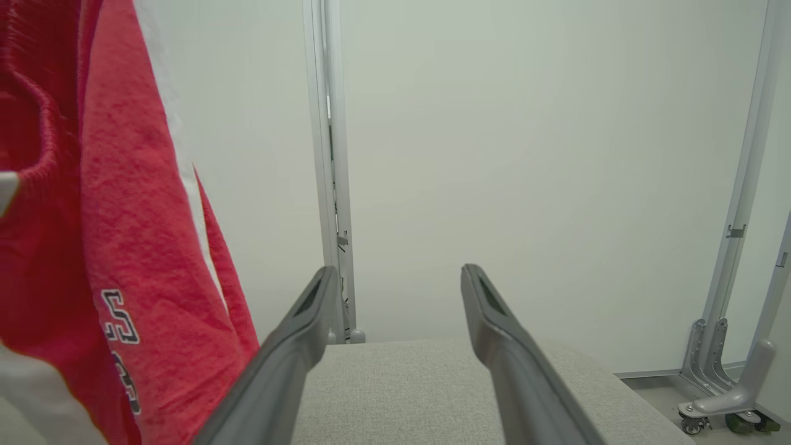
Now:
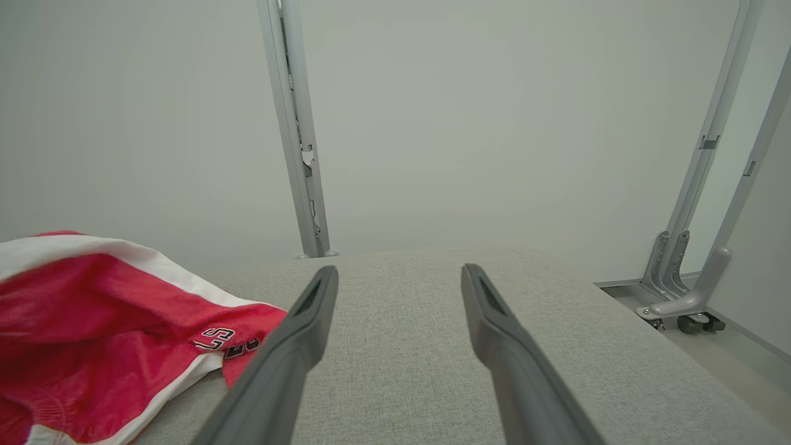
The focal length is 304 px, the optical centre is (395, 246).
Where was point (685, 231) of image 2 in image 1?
[722, 319]
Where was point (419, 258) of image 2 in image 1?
[448, 350]
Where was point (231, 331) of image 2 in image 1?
hidden
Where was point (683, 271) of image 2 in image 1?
[726, 361]
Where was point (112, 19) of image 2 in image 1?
[186, 119]
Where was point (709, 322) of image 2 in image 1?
[761, 422]
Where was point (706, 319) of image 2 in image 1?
[757, 418]
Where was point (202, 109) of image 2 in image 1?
[253, 195]
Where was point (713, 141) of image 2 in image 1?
[740, 230]
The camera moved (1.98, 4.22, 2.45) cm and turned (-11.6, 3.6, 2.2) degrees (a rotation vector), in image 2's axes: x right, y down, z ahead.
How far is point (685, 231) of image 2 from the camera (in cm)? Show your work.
Match in image 1: (722, 319)
Lens distortion: too large to triangulate
Depth ≈ 84.1 cm
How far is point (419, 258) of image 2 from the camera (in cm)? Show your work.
Match in image 1: (448, 350)
Lens distortion: small
Corrected for the turn = (448, 350) rotated by (11.6, -3.6, -2.2) degrees = (429, 283)
Shift in y = 283 - 258 = 25 px
Pixels from centre = 283 - 246 = 37 px
Depth = (focal length * move down - pixels from centre * move ahead) / shift = (304 * 4.22 - 37 * 2.45) / 25 = (1282.88 - 90.65) / 25 = 1192.23 / 25 = 47.7 cm
